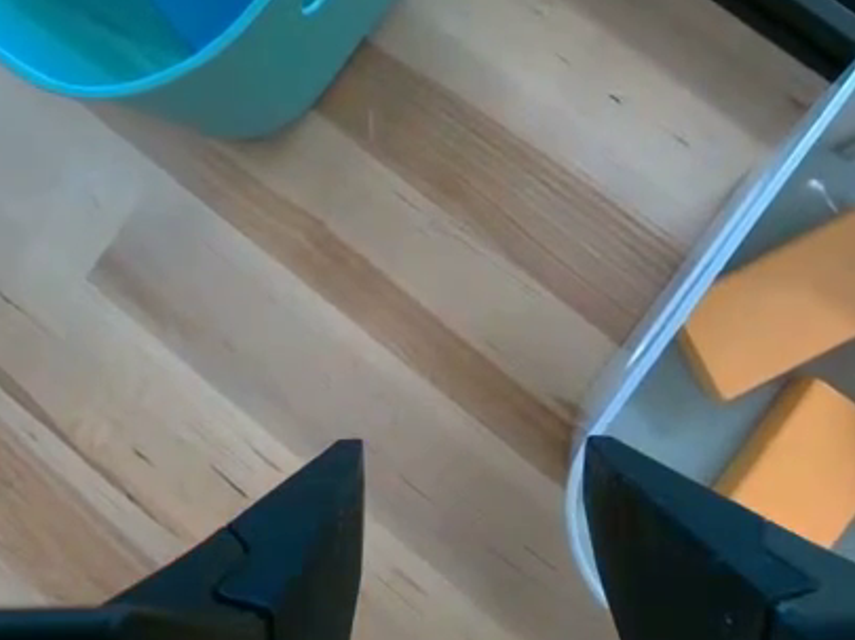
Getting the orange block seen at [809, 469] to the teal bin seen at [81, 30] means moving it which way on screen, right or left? Left
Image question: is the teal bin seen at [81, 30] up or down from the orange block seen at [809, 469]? Up
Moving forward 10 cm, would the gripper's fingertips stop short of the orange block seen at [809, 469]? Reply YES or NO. NO
